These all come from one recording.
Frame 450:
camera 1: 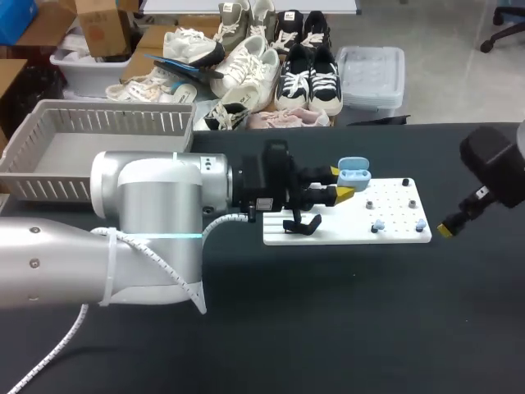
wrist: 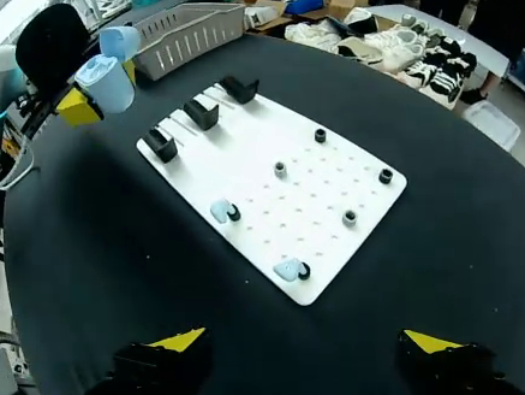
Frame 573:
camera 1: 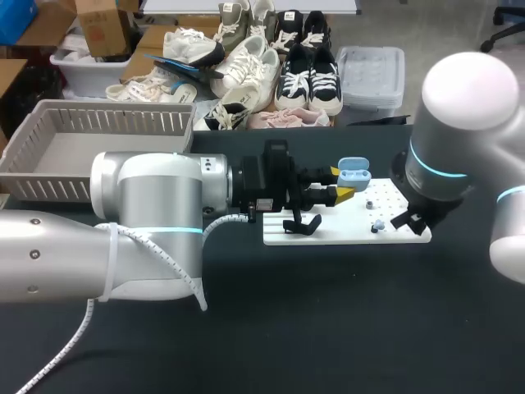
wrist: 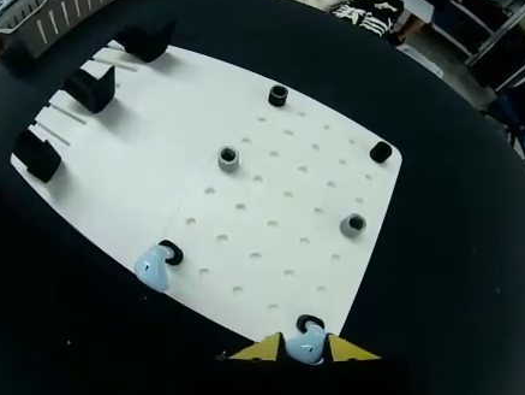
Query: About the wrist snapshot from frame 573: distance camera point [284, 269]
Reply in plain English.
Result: Seen from the camera, point [284, 269] lies at a depth of 5.1 inches.
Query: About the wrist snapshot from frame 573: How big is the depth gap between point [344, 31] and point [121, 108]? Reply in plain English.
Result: With point [121, 108] set to zero depth, point [344, 31] sits at 3.3 inches.
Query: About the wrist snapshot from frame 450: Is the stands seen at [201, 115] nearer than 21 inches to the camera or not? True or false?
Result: True.
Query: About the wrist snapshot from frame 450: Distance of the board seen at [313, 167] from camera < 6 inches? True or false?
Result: False.
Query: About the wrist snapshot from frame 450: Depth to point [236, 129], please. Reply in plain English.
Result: Seen from the camera, point [236, 129] lies at a depth of 11.5 inches.
